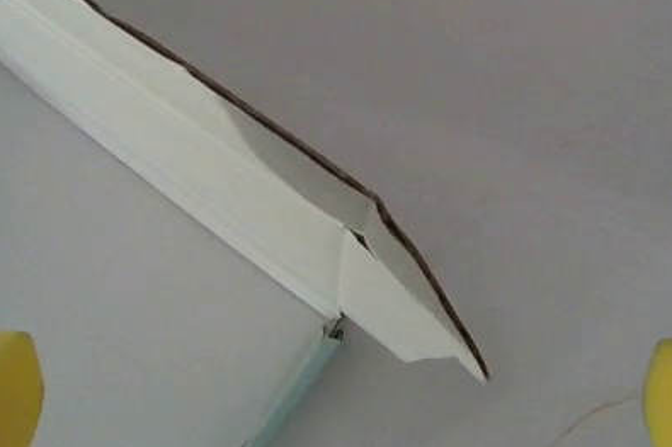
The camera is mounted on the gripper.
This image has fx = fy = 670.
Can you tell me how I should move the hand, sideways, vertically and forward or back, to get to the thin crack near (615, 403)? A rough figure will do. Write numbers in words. ten centimetres to the right, then twelve centimetres down, then ten centimetres forward
